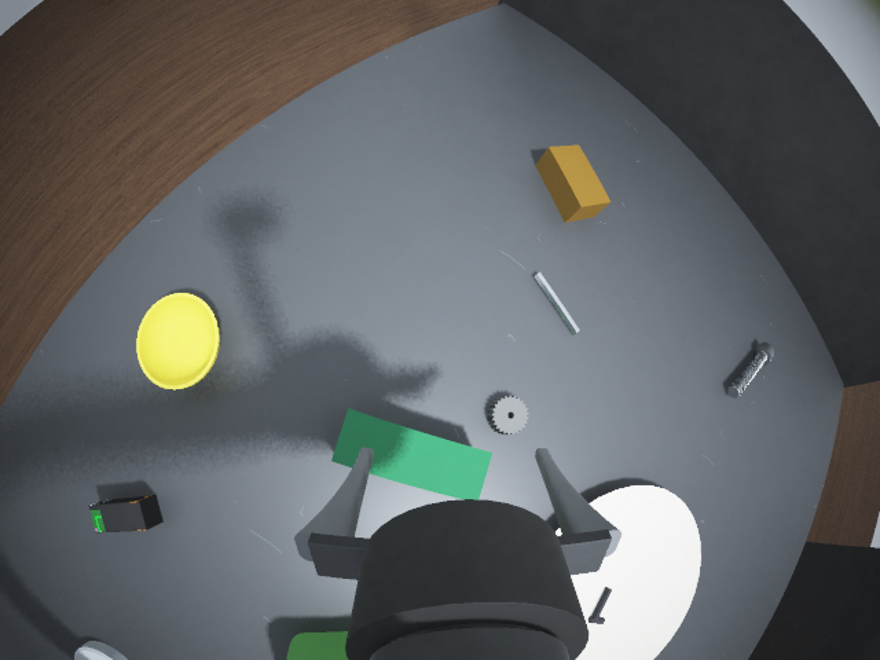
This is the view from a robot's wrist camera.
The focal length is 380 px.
From the fingertips, how would one move along the gripper's axes to arrive at the hex key at (x=600, y=608)?
6.2 inches to the right; 9.7 inches down; 1.6 inches forward
From the fingertips, how would one move along the gripper's axes to arrive at the block at (x=572, y=183)?
5.3 inches to the right; 6.3 inches up; 9.4 inches forward
From the fingertips, how would one move along the gripper's axes to arrive at the box at (x=125, y=514)?
10.5 inches to the left; 3.6 inches down; 0.1 inches back
From the fingertips, how would one move along the gripper's axes to arrive at the bowl at (x=178, y=341)?
9.4 inches to the left; 1.0 inches up; 4.2 inches forward
